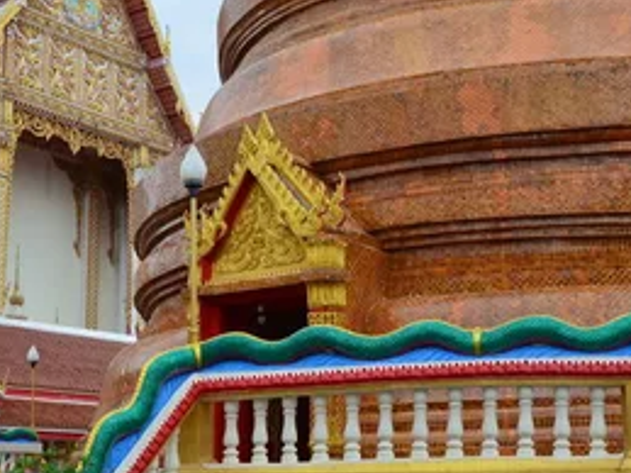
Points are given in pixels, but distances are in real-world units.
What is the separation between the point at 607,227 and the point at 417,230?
125 cm

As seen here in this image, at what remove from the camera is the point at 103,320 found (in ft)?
98.9

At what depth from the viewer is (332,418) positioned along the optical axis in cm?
753

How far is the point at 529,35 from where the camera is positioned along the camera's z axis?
9529 millimetres

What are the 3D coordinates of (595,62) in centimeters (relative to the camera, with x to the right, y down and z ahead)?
(188, -117, 887)

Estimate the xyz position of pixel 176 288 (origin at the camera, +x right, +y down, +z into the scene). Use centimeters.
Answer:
(-111, 42, 1028)

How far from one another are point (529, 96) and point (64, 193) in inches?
906

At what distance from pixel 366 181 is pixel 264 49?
2380 mm

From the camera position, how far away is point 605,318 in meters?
8.23

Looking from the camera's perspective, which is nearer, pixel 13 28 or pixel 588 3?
pixel 588 3

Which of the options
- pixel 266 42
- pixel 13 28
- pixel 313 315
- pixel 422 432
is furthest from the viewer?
pixel 13 28

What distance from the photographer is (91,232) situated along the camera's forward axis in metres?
30.6

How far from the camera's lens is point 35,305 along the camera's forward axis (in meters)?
28.7

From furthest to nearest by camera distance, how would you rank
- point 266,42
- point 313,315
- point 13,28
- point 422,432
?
point 13,28 → point 266,42 → point 313,315 → point 422,432

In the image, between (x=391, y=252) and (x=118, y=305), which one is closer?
(x=391, y=252)

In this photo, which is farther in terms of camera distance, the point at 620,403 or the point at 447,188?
the point at 447,188

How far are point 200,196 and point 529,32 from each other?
2.75m

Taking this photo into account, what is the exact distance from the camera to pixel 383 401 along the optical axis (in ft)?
22.0

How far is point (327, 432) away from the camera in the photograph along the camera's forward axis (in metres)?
6.93

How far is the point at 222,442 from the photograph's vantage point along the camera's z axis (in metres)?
7.19

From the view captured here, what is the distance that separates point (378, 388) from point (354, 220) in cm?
244

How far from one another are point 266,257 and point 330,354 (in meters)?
1.85

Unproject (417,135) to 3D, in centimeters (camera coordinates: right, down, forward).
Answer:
(70, -69, 898)
